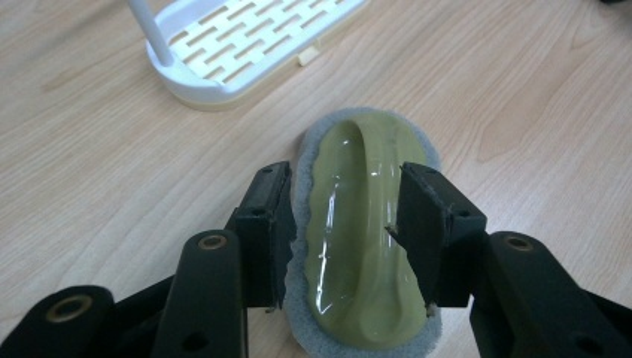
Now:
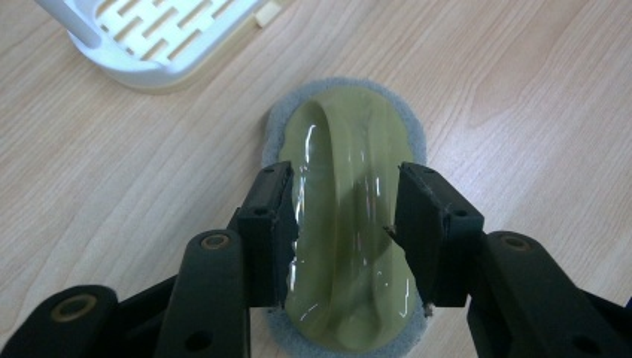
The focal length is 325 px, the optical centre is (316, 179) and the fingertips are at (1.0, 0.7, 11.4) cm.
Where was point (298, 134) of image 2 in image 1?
[332, 148]
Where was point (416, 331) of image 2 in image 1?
[431, 339]
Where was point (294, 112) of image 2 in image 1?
[328, 131]
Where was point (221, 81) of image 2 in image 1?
[263, 105]
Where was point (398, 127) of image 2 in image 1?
[419, 146]
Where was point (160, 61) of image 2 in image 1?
[218, 81]
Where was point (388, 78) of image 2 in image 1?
[407, 114]
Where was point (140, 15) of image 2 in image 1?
[204, 47]
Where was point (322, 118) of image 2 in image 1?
[356, 134]
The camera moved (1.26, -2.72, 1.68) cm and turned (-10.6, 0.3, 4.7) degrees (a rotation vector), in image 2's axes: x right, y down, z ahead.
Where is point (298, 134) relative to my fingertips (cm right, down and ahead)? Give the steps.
Same point in image 1: (332, 148)
Lens distortion: small
Corrected for the turn = (332, 148) rotated by (10.6, -0.3, -4.7) degrees = (326, 84)
Shift in y = 84 − 134 = -50 px
Pixels from centre = 84 − 179 = -95 px
Depth = (focal length × move down − pixels from centre × move ahead) / shift = (325 × (-2.72) − (-95) × 1.68) / (-50) = (-884 − (-159.6)) / (-50) = -724.4 / (-50) = 14.5 cm
Right of the camera = (x − centre x) × depth / focal length = (298 − 316) × 14.5 / 325 = -0.8 cm
Down from the camera = (y − centre y) × depth / focal length = (134 − 179) × 14.5 / 325 = -2.0 cm
Offset = (right, down, depth) − fingertips = (-0.8, -2.0, 14.5) − (1.0, 0.7, 11.4) = (-1.8, -2.7, 3.1) cm
Between the fingers? no
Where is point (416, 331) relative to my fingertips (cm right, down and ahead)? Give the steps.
Same point in image 1: (431, 339)
Lens distortion: small
Corrected for the turn = (431, 339) rotated by (10.6, -0.3, -4.7) degrees = (431, 261)
Shift in y = 261 − 331 = -70 px
Pixels from centre = 261 − 179 = 82 px
Depth = (focal length × move down − pixels from centre × move ahead) / shift = (325 × (-2.72) − 82 × 1.68) / (-70) = (-884 − 137.76) / (-70) = -1021.76 / (-70) = 14.6 cm
Right of the camera = (x − centre x) × depth / focal length = (416 − 316) × 14.6 / 325 = 4.5 cm
Down from the camera = (y − centre y) × depth / focal length = (331 − 179) × 14.6 / 325 = 6.8 cm
Offset = (right, down, depth) − fingertips = (4.5, 6.8, 14.6) − (1.0, 0.7, 11.4) = (3.5, 6.1, 3.2) cm
Between the fingers? no
